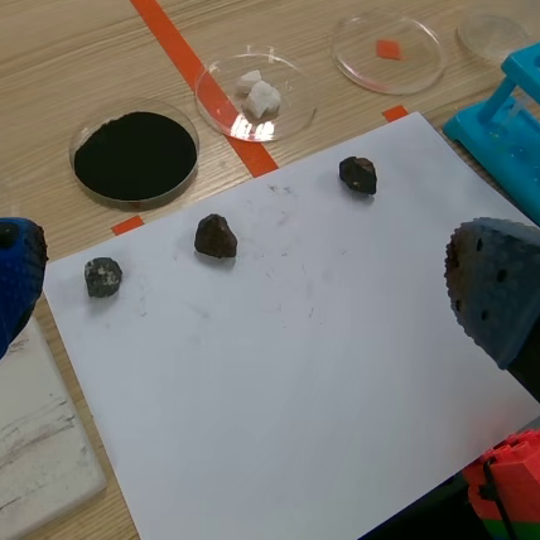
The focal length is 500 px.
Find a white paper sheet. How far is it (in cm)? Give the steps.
Location: (302, 351)
Edge pixels: (254, 180), (391, 515)
Span in the image = √((391 - 254)² + (515 - 180)²) = 362 px
Real span ≈ 21.2 cm
Distance from the camera = focal length · real span / span in the image = 500 · 21.2 / 362 = 29.3 cm
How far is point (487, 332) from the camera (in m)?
0.10
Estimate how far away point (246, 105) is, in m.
0.36
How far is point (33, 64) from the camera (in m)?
0.39
